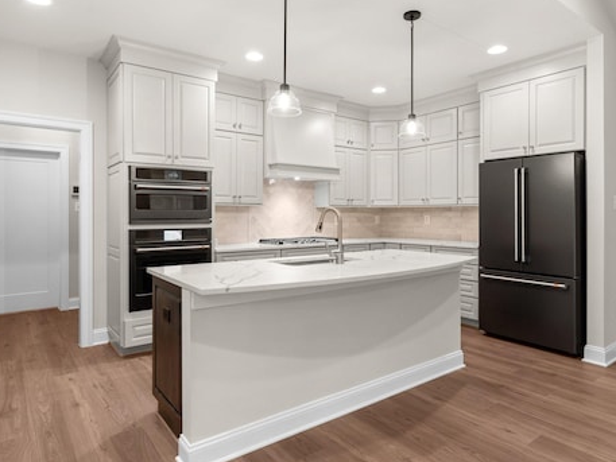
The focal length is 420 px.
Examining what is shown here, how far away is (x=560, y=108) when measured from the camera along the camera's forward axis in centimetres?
373

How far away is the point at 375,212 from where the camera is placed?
639cm

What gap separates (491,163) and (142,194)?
11.0ft

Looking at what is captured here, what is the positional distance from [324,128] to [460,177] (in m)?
1.73

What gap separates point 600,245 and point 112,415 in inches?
153

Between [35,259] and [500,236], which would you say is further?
[35,259]

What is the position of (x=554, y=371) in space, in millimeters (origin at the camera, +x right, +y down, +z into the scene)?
(1971, 1114, 3447)

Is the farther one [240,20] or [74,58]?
[74,58]

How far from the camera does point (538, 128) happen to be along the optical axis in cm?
389

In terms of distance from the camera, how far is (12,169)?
5355 mm

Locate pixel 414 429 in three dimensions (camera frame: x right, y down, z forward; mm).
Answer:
(620, 1149, 2523)

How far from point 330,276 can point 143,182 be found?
7.40 ft

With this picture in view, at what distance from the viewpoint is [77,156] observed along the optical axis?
5.69 meters

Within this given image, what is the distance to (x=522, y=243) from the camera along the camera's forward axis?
3951 millimetres

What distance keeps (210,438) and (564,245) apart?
3.22 metres

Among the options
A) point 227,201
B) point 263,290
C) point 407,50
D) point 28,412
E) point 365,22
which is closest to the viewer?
point 263,290

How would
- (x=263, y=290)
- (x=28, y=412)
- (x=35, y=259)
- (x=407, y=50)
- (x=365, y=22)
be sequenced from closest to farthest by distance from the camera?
1. (x=263, y=290)
2. (x=28, y=412)
3. (x=365, y=22)
4. (x=407, y=50)
5. (x=35, y=259)

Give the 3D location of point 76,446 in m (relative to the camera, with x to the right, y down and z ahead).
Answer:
(-1.25, 1.16, 2.32)

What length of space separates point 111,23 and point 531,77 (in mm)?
3694

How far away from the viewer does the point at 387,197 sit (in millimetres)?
5795

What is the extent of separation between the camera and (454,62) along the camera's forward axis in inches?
160

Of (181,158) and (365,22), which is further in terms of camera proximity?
(181,158)

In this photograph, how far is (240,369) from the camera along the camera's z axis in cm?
225
